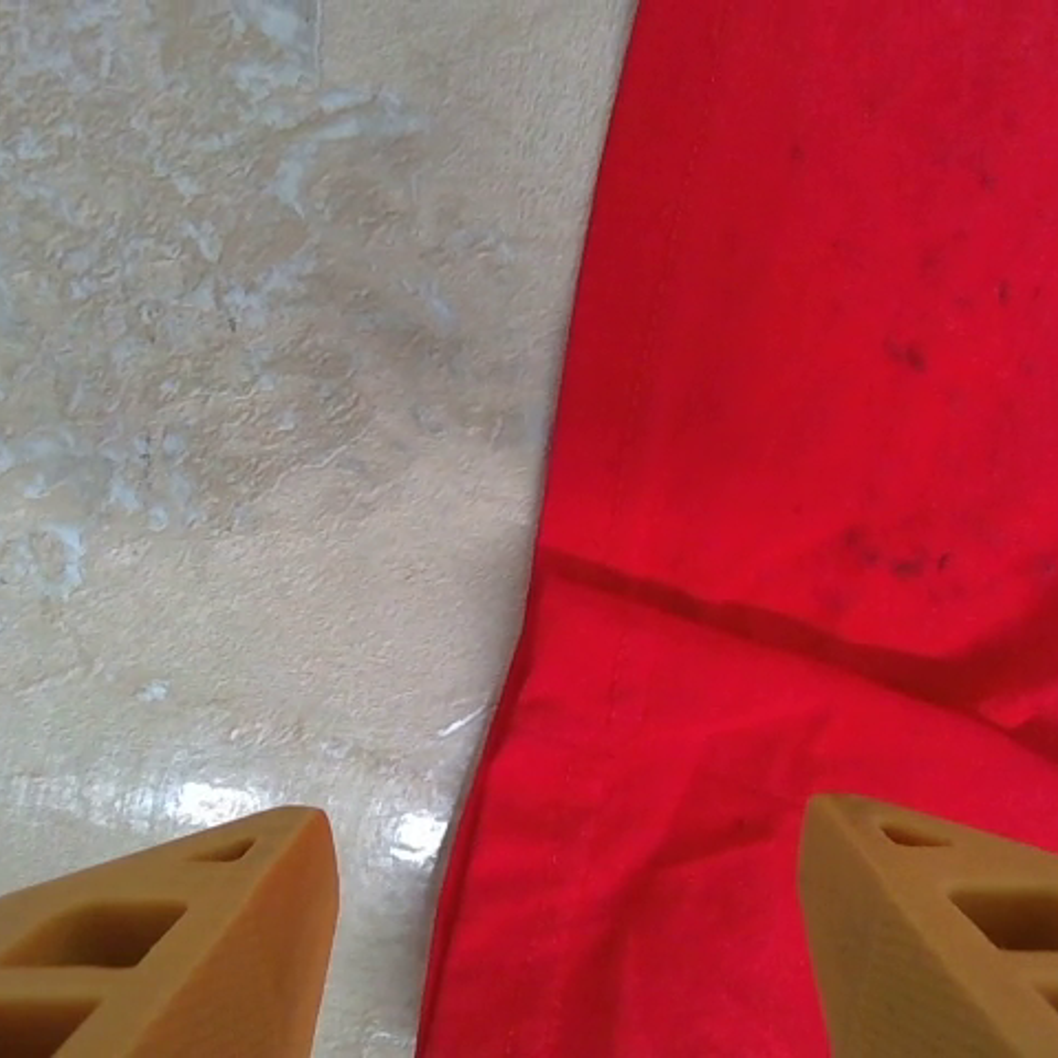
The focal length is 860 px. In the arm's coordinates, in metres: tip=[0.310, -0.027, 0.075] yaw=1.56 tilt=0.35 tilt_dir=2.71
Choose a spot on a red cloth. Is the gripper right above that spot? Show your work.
Red cloth: at (907, 479)
Where the gripper would land: (510, 671)
Gap right in the image ≈ 0.072 m
Gap up in the image ≈ 0.034 m
Image right, in the arm's axes = (cos(yaw), sin(yaw)) = (cos(1.56), sin(1.56)) = (0.011, 1.000)
Image up, in the arm's axes = (-sin(yaw), cos(yaw)) = (-1.000, 0.011)
Move = gap right × image right + gap up × image up = 0.072 × (0.011, 1.000) + 0.034 × (-1.000, 0.011) = (-0.033, 0.072) m
Goal = tip + move = (0.310, -0.027) + (-0.033, 0.072) = (0.277, 0.045) m
Distance to move = √((-0.033)² + 0.072²) = 0.079 m
Lined up (within 0.02 m)? 0.079 ≥ 0.02, so no
